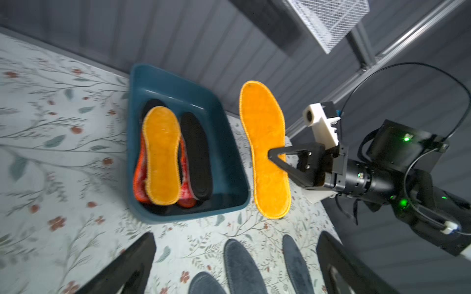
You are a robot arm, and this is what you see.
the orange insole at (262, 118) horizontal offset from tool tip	5 centimetres to the right
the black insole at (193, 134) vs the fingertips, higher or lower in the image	higher
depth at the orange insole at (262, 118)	29 centimetres
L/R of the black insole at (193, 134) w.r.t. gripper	left
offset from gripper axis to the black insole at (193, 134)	11 centimetres to the left; 8 centimetres down
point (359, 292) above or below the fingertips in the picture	below
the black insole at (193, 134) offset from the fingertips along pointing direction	33 centimetres
